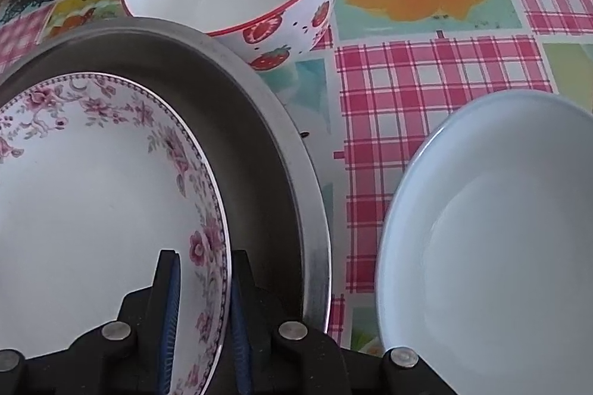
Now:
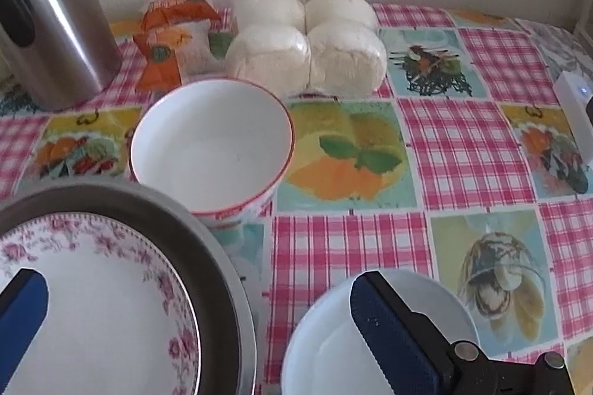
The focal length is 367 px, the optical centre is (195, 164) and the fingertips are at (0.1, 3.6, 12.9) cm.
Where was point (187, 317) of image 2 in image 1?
[207, 194]
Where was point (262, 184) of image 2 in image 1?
out of view
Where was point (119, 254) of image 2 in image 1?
[115, 119]
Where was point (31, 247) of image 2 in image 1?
[13, 138]
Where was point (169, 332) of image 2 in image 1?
[189, 225]
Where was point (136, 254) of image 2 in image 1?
[134, 113]
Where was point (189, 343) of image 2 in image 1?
[214, 237]
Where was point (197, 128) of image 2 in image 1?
out of view
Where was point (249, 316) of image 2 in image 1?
[314, 181]
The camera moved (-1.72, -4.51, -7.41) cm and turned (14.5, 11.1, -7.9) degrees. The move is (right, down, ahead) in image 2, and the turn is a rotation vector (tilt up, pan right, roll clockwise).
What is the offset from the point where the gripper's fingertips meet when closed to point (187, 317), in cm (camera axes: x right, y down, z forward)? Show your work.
In image 1: (207, 194)
Lens distortion: small
Corrected for the turn = (207, 194) rotated by (-14.5, -11.1, 7.9) degrees = (123, 289)
Parallax in x = 123 - 187 = -64 px
Pixels from centre = 123 - 195 = -72 px
Depth = (focal length * move right - pixels from centre * move ahead) / parallax = (367 * (-1.72) - (-72) * (-7.41)) / (-64) = (-631.24 - 533.52) / (-64) = -1164.76 / (-64) = 18.2 cm
Right of the camera ~ -0.5 cm
Down from the camera ~ 8.0 cm
From the fingertips = (right, down, depth) - fingertips = (-0.5, 8.0, 18.2) - (0.1, 3.6, 12.9) = (-0.6, 4.4, 5.3) cm
Between the fingers? no
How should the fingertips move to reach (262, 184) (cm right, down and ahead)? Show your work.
In image 1: out of view, so can't triangulate
Depth by eye ~ 26.8 cm
Right of the camera = (x - centre x) * depth / focal length = (262 - 195) * 26.8 / 367 = 4.9 cm
Down from the camera = (y - centre y) * depth / focal length = (184 - 164) * 26.8 / 367 = 1.5 cm
From the fingertips = (right, down, depth) - fingertips = (4.9, 1.5, 26.8) - (0.1, 3.6, 12.9) = (4.8, -2.1, 13.9) cm
Between the fingers? no
